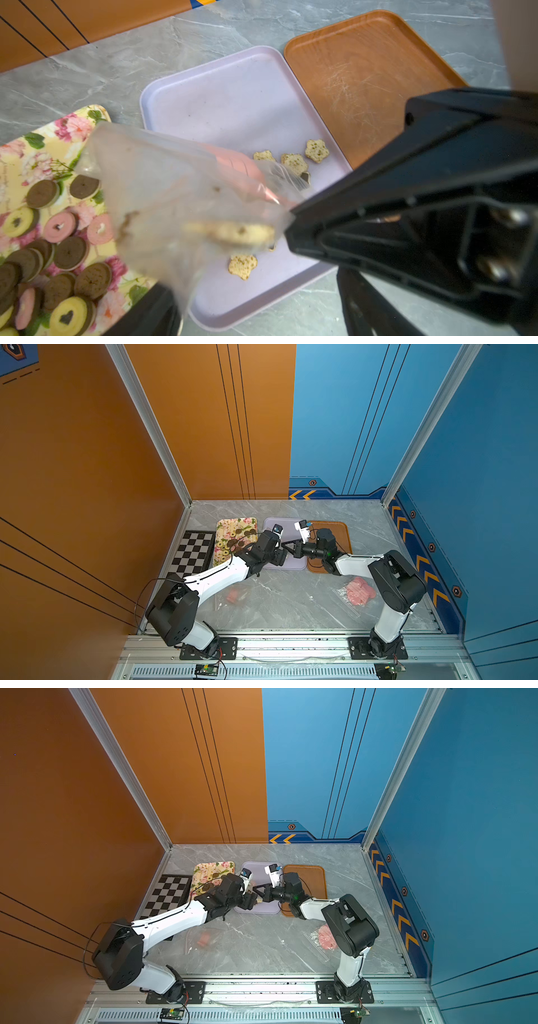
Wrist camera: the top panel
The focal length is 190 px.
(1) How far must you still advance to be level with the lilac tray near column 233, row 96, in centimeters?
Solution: ~23.2 cm.
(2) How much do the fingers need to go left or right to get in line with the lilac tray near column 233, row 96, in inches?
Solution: 1.8 in to the left.
